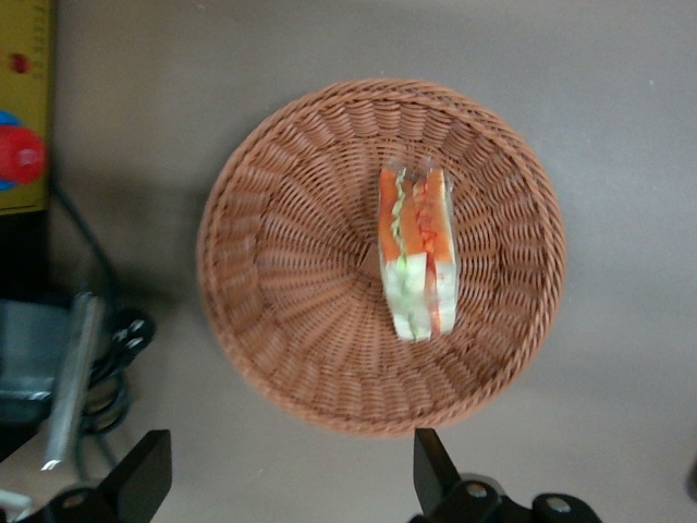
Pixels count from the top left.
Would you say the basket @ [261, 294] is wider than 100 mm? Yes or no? yes
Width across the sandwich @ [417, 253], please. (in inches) In reality, the sandwich @ [417, 253] is 1.8 in wide.
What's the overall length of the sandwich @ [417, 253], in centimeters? Taking its longest dimension, the sandwich @ [417, 253] measures about 14.1 cm.
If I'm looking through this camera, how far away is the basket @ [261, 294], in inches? The basket @ [261, 294] is at a depth of 15.3 in.
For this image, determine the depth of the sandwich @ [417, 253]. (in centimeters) The depth of the sandwich @ [417, 253] is 25.5 cm.
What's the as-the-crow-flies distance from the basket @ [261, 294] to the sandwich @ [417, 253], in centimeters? The actual distance between the basket @ [261, 294] and the sandwich @ [417, 253] is close to 18.4 cm.
